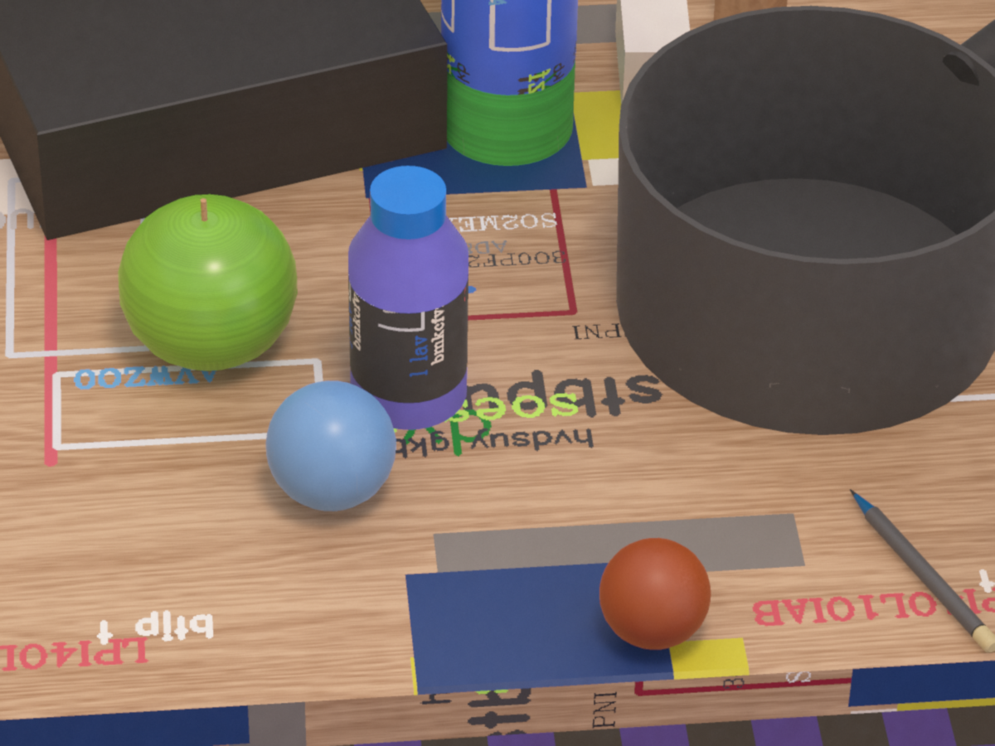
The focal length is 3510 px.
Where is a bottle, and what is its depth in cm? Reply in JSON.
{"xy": [410, 301], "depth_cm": 139.4}
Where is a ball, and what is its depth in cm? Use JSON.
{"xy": [655, 593], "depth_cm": 132.3}
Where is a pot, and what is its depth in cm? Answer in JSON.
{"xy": [814, 181], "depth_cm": 155.7}
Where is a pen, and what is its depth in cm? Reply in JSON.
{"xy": [927, 574], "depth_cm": 137.5}
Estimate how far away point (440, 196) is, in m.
1.384
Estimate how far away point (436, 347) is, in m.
1.414
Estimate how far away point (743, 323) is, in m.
1.410
